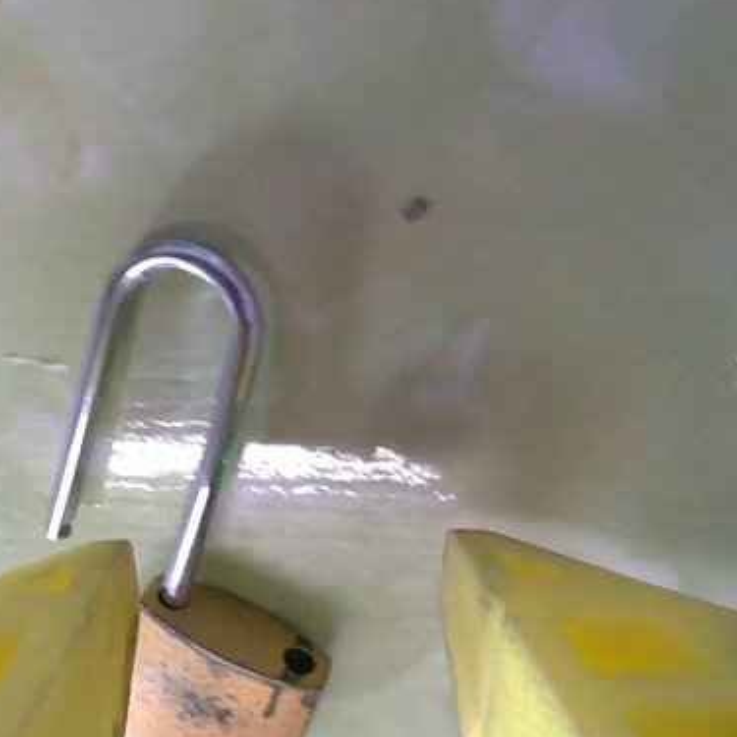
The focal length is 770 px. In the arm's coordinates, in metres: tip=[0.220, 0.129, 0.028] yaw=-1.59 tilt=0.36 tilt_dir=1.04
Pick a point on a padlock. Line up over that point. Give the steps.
Padlock: pixel (213, 673)
Going straight down, the gripper lands at: (327, 493)
Error right in the picture: about -0.014 m
Error up in the picture: about -0.023 m
Picture right, in the arm's axes = (cos(yaw), sin(yaw)) = (cos(-1.59), sin(-1.59)) = (-0.019, -1.000)
Picture up, in the arm's axes = (-sin(yaw), cos(yaw)) = (1.000, -0.019)
Move = error right * picture right + error up * picture up = -0.014 * (-0.019, -1.000) + (-0.023) * (1.000, -0.019) = (-0.023, 0.014) m
New position = tip + move = (0.220, 0.129) + (-0.023, 0.014) = (0.197, 0.143) m
Distance to move = sqrt((-0.023)^2 + 0.014^2) = 0.027 m
Lined up to begin with (within 0.02 m)? 0.027 >= 0.02, so no
